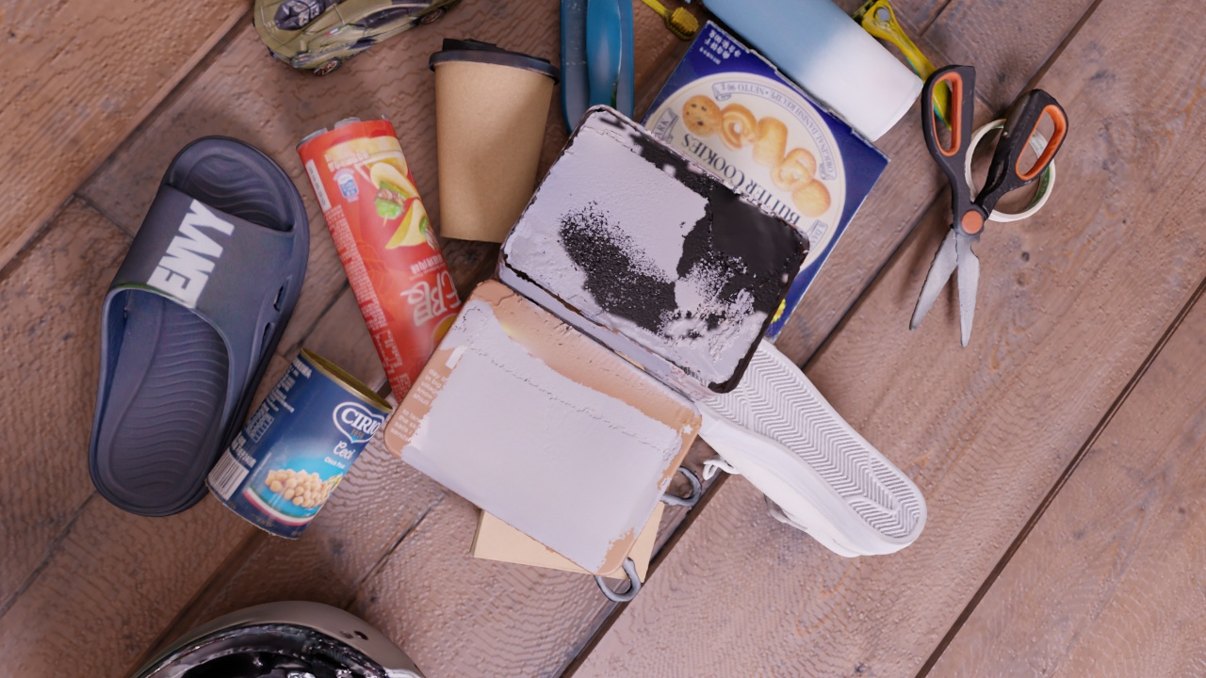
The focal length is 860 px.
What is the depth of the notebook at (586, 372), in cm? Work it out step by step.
Edge pixels: (496, 280), (496, 560)
True size across the line of sight ≈ 21.1 cm
Size in pixels = 560 - 280 = 280 px
Depth = focal length × true size / size in pixels = 860 × 21.1 / 280 = 64.8 cm
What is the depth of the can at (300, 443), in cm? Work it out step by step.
Edge pixels: (352, 376), (244, 519)
True size across the line of sight ≈ 12.3 cm
Size in pixels = √((352 - 244)² + (519 - 376)²) = 179 px
Depth = focal length × true size / size in pixels = 860 × 12.3 / 179 = 59.1 cm
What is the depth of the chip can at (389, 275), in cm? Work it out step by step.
Edge pixels: (338, 121), (430, 357)
True size across the line of sight ≈ 17.8 cm
Size in pixels = √((430 - 338)² + (357 - 121)²) = 253 px
Depth = focal length × true size / size in pixels = 860 × 17.8 / 253 = 60.5 cm
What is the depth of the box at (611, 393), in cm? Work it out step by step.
Edge pixels: (706, 171), (489, 513)
True size across the line of sight ≈ 26.6 cm
Size in pixels = √((706 - 489)² + (513 - 171)²) = 405 px
Depth = focal length × true size / size in pixels = 860 × 26.6 / 405 = 56.5 cm
